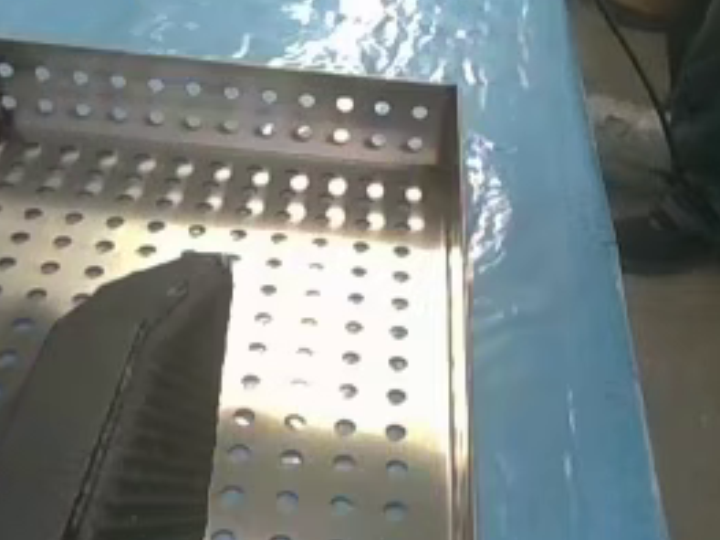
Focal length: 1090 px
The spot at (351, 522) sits 289 millimetres from the camera.
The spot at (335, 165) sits 420 millimetres from the camera.
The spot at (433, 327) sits 355 millimetres from the camera.
